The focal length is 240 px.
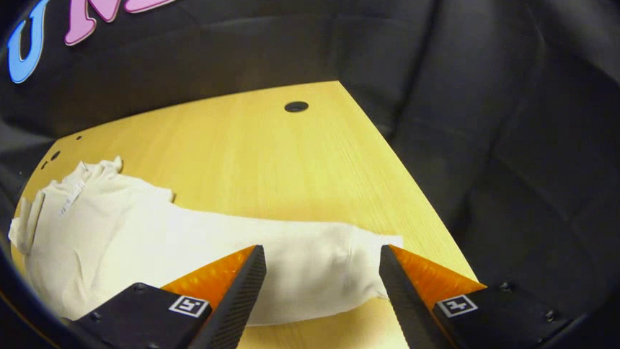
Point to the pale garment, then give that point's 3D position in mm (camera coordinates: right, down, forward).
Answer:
(157, 239), at (-195, 101, 241)

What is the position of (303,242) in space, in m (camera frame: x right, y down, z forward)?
(-0.007, 0.083, 0.238)

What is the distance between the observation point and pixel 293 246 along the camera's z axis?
236 millimetres

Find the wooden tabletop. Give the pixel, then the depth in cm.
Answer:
(259, 153), 37.6 cm

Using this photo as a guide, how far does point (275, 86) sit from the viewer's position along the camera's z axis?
1.932 feet

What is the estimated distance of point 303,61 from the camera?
0.538 meters

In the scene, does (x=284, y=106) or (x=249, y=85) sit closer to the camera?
(x=284, y=106)

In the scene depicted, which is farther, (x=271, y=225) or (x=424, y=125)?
(x=424, y=125)

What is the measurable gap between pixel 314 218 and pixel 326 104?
1.066 ft

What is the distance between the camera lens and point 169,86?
501 mm

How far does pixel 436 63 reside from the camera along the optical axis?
0.432m

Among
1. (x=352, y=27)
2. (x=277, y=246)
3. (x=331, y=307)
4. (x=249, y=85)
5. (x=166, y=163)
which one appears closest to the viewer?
(x=331, y=307)

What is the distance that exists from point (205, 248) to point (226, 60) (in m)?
0.493

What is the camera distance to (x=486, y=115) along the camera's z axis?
389mm

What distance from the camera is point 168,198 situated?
298 millimetres

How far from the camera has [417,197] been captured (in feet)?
0.913

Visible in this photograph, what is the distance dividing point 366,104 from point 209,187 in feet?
1.683

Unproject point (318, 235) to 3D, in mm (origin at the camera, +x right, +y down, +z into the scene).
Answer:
(9, 76, 244)

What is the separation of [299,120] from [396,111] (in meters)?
0.332
